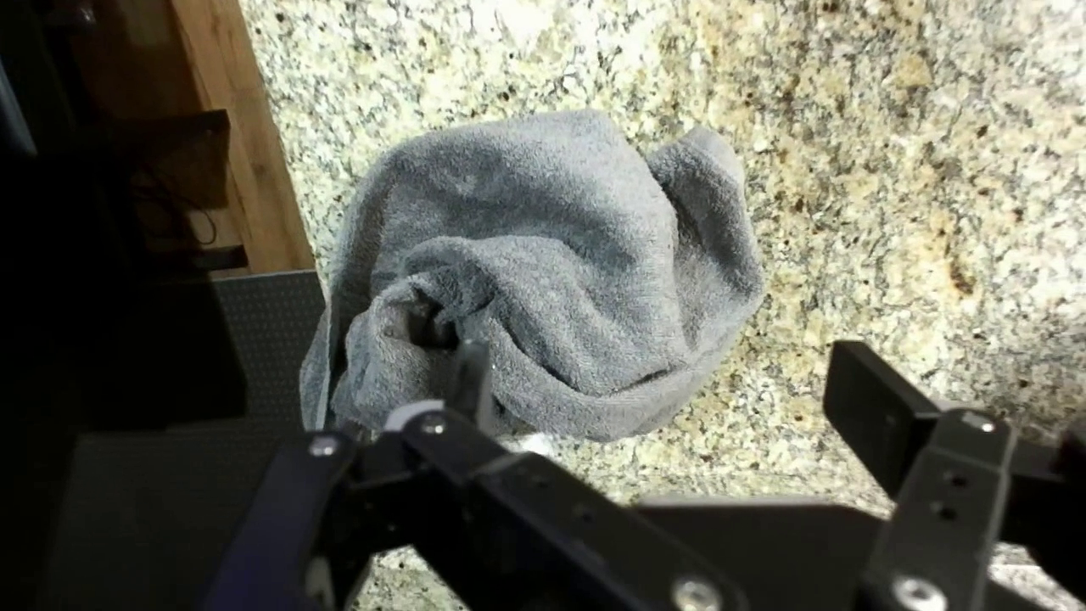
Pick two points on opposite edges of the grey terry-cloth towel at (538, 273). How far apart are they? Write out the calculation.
Physical span ~ 33.3 cm
Opposite edges: (330, 266), (764, 282)
Apparent span = sqrt((764 - 330)**2 + (282 - 266)**2) = 434 px
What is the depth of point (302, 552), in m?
0.084
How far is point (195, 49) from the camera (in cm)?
138.4
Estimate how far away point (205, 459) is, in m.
1.825
